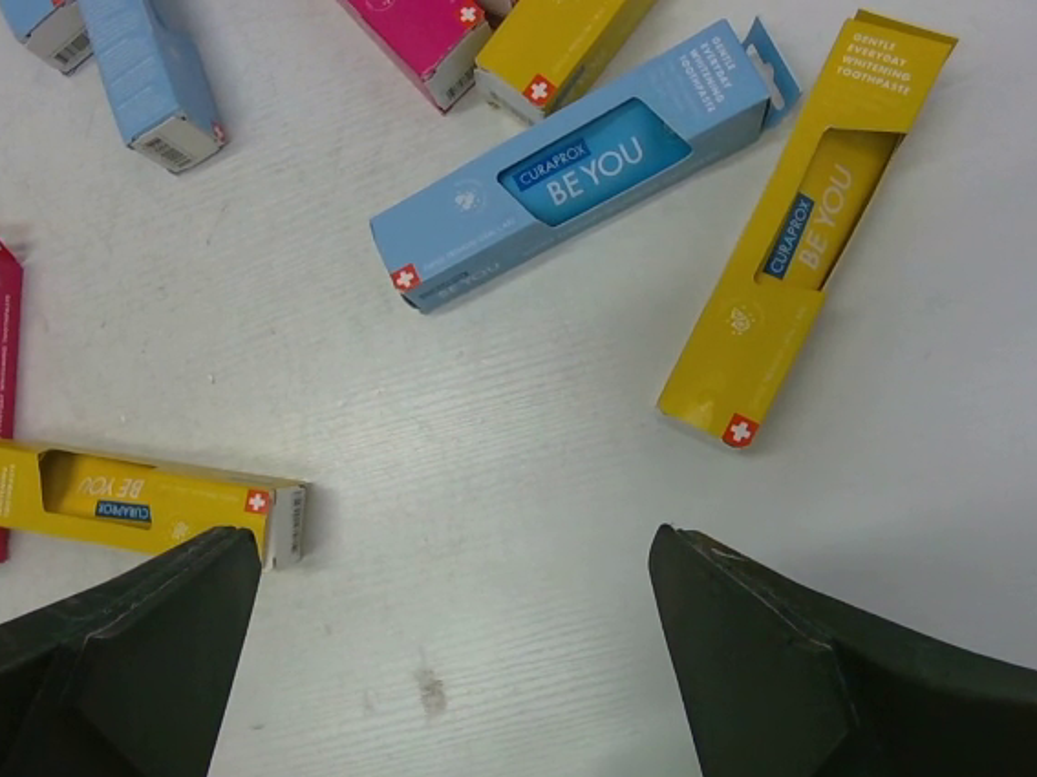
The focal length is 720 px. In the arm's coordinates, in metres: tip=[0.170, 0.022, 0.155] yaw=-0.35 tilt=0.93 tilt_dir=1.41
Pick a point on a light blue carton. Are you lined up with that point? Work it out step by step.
Light blue carton: at (701, 101)
Where the gripper would land if it went straight down: (537, 493)
Gap right in the picture ≈ 0.064 m
Gap up in the picture ≈ 0.147 m
Picture right, in the arm's axes = (cos(yaw), sin(yaw)) = (cos(-0.35), sin(-0.35)) = (0.939, -0.343)
Picture up, in the arm's axes = (-sin(yaw), cos(yaw)) = (0.343, 0.939)
Move = gap right · picture right + gap up · picture up = 0.064 · (0.939, -0.343) + 0.147 · (0.343, 0.939) = (0.111, 0.116) m
New position = tip + move = (0.170, 0.022) + (0.111, 0.116) = (0.281, 0.138) m
Distance to move = √(0.111² + 0.116²) = 0.161 m
Lined up (within 0.02 m)? 0.161 ≥ 0.02, so no
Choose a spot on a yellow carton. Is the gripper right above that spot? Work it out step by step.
Yellow carton: at (884, 64)
Where the gripper would land if it went straight down: (537, 493)
Gap right in the picture ≈ 0.125 m
Gap up in the picture ≈ 0.152 m
Picture right, in the arm's axes = (cos(yaw), sin(yaw)) = (cos(-0.35), sin(-0.35)) = (0.939, -0.343)
Picture up, in the arm's axes = (-sin(yaw), cos(yaw)) = (0.343, 0.939)
Move = gap right · picture right + gap up · picture up = 0.125 · (0.939, -0.343) + 0.152 · (0.343, 0.939) = (0.170, 0.100) m
New position = tip + move = (0.170, 0.022) + (0.170, 0.100) = (0.340, 0.122) m
Distance to move = √(0.170² + 0.100²) = 0.197 m
Lined up (within 0.02 m)? 0.197 ≥ 0.02, so no
